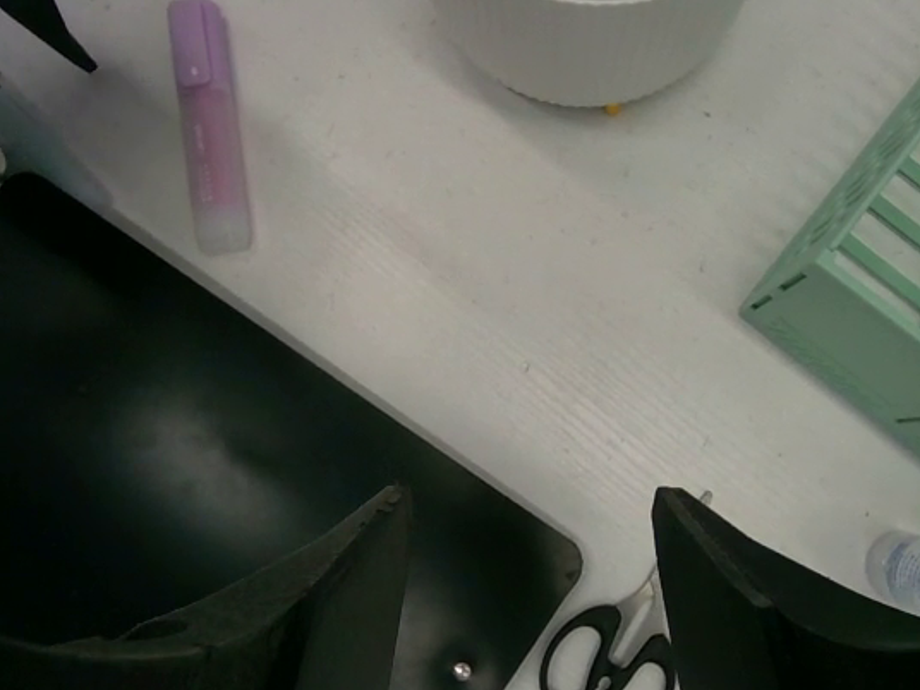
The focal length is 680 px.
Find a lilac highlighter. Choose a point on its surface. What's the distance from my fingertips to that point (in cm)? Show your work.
Where the fingertips would meet: pixel (531, 505), depth: about 14.9 cm
Lilac highlighter: pixel (201, 72), depth: about 30.6 cm
Ahead = object depth - fingertip depth = 30.6 - 14.9 = 15.7 cm
Right of the fingertips: about -15.3 cm
Down from the fingertips: about -17.3 cm
Distance = sqrt(ahead^2 + right^2 + down^2) = sqrt(15.7^2 + (-15.3)^2 + (-17.3)^2) = 27.9 cm
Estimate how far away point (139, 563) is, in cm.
29.4
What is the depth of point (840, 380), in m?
0.29
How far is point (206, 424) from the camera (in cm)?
30.0
